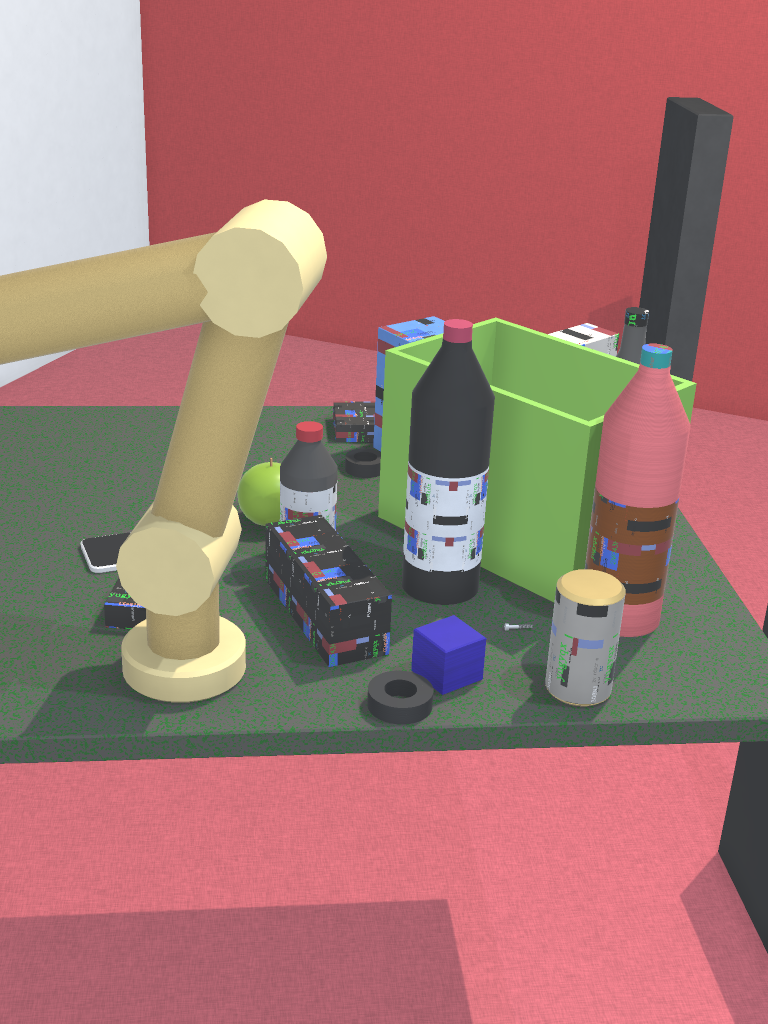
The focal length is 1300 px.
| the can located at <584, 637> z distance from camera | 1.24 m |
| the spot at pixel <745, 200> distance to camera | 4.17 m |
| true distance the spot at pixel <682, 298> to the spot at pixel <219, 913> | 2.13 m |
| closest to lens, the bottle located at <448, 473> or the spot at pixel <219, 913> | the bottle located at <448, 473> |
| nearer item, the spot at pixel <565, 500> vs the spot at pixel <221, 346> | the spot at pixel <221, 346> |
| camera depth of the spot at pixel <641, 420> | 1.30 m |
